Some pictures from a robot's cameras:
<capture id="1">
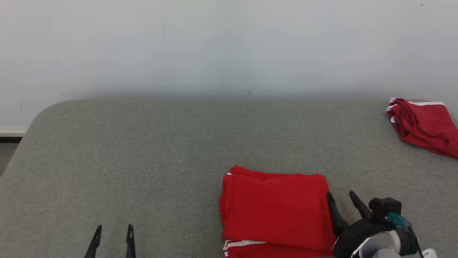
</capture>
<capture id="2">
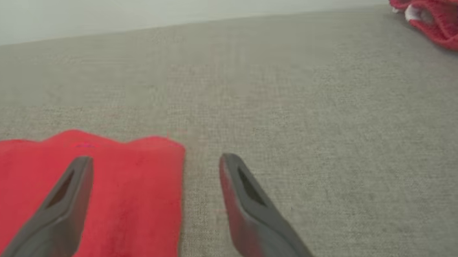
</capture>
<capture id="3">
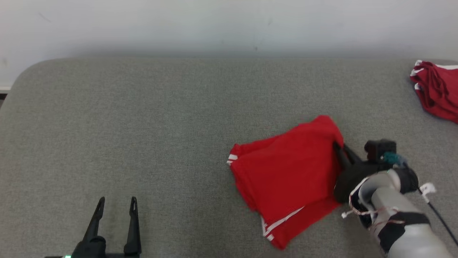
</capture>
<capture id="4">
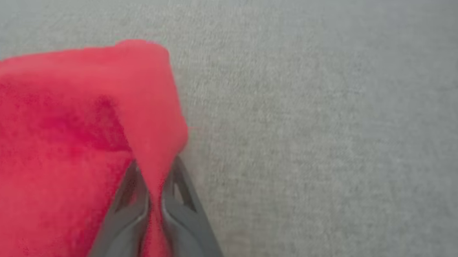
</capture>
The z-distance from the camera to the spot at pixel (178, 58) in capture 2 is 30.9 cm.
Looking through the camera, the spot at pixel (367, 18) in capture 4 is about 22.0 cm away.
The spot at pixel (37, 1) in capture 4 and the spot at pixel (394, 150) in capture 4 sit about 27.1 cm from each other.
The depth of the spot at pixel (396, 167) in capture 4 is 13.8 cm.
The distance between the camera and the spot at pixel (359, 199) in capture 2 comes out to 18.0 cm.
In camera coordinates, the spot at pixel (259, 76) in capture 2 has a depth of 27.5 cm.
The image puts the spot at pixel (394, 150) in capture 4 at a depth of 14.4 cm.
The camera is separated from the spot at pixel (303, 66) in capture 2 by 28.7 cm.
